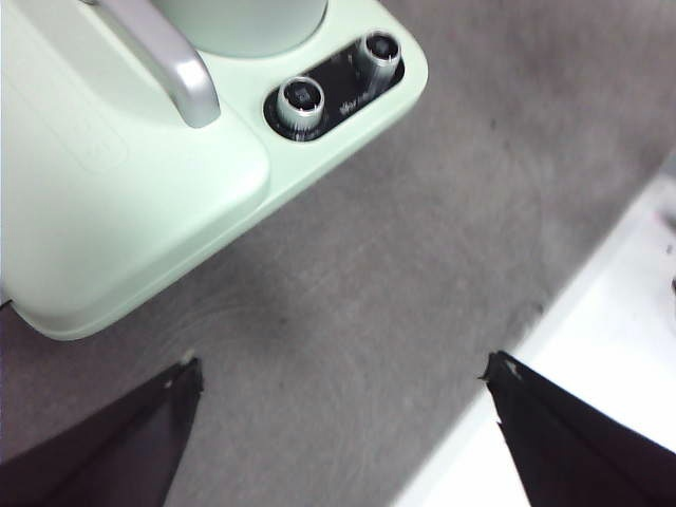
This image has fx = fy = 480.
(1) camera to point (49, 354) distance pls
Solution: Approx. 32 cm
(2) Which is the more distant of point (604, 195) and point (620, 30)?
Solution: Point (620, 30)
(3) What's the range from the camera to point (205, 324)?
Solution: Approx. 34 cm
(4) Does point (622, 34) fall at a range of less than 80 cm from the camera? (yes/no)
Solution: Yes
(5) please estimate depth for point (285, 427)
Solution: Approx. 33 cm
